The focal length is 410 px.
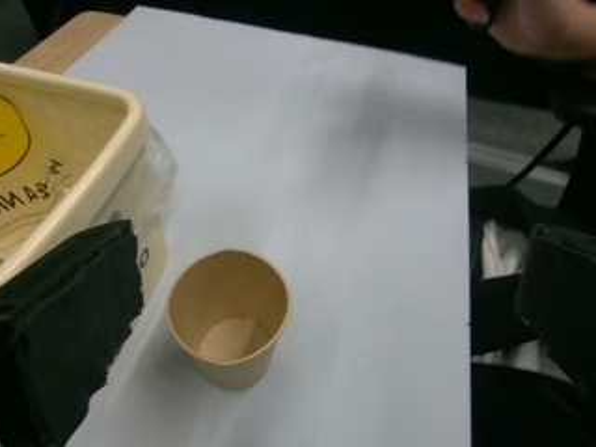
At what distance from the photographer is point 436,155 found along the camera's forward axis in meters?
0.452

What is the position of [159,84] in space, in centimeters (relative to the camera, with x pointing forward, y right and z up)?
(50.0, -17.3, 17.3)

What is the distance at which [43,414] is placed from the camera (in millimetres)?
60

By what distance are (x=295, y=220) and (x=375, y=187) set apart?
95mm

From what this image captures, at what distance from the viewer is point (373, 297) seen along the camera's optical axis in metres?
0.338

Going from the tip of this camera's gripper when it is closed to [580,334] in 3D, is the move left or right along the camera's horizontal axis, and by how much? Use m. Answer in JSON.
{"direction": "right", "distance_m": 0.046}

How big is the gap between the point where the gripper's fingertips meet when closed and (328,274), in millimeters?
238

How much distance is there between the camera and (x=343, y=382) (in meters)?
0.292

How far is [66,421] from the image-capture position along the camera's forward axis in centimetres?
6.5

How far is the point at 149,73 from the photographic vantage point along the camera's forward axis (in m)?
0.514

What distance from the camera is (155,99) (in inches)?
18.97

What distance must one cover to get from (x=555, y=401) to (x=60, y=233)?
12.66 inches

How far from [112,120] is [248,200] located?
15.9 centimetres

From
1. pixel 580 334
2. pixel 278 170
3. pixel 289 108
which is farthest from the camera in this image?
pixel 289 108

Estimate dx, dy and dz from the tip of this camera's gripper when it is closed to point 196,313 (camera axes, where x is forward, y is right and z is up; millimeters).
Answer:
(166, -78, -55)

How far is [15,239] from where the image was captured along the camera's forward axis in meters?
0.321

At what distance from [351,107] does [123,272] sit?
1.481 ft

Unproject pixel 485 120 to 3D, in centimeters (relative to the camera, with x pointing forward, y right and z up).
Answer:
(138.9, 63.9, 35.4)

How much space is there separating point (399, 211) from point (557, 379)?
18.5cm

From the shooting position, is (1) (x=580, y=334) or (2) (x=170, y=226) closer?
(1) (x=580, y=334)

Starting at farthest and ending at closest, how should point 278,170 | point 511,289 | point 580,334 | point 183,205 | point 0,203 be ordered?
point 278,170 → point 183,205 → point 511,289 → point 0,203 → point 580,334

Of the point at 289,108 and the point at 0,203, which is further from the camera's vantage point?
the point at 289,108

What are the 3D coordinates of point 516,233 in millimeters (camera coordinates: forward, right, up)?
(422, 227, -11)

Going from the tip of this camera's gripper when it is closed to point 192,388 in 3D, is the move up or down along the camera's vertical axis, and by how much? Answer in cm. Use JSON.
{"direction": "down", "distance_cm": 10.8}

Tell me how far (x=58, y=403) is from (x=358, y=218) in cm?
34.0

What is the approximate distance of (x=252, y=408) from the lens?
277mm

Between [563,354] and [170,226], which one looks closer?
[563,354]
